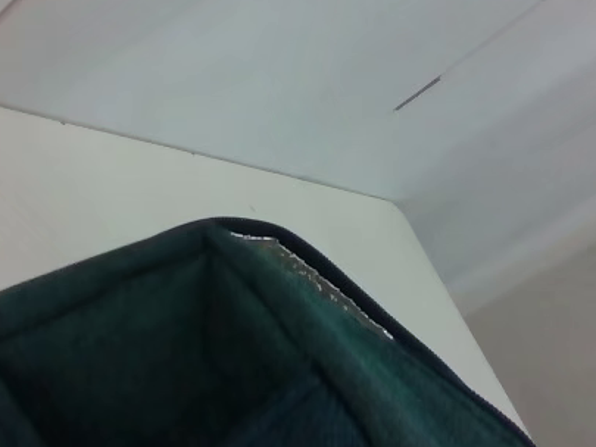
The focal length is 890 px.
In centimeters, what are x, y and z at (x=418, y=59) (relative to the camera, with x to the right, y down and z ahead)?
(8.6, -11.8, 65.5)

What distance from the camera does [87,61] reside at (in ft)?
1.591

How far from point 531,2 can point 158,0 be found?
0.980 feet

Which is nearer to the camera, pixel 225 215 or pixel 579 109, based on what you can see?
pixel 225 215

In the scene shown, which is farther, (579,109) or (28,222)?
(579,109)

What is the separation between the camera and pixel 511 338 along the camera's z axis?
1.565 metres

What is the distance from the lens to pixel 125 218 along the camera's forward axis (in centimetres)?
53.2

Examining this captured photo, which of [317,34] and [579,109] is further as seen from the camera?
[579,109]

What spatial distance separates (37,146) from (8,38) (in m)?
0.077

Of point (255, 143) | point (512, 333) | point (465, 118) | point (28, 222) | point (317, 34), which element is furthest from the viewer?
point (512, 333)

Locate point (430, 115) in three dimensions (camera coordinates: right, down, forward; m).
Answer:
(0.111, -0.091, 0.762)

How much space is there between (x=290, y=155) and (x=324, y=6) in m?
0.202

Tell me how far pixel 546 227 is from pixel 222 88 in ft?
2.738

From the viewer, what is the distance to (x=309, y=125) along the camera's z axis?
0.681 metres

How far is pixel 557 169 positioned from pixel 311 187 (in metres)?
0.408

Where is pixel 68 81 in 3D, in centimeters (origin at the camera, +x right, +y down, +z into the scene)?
(-12.8, -7.9, 49.5)

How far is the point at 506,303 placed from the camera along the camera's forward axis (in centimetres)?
157.1

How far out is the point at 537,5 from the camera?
2.142 feet

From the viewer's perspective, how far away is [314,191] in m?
0.788

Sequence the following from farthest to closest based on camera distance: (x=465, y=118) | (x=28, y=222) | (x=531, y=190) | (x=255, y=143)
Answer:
(x=531, y=190) > (x=465, y=118) > (x=255, y=143) > (x=28, y=222)

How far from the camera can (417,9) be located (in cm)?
58.5

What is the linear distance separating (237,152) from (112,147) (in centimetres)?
13.0

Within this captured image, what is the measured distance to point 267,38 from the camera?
54.1 centimetres
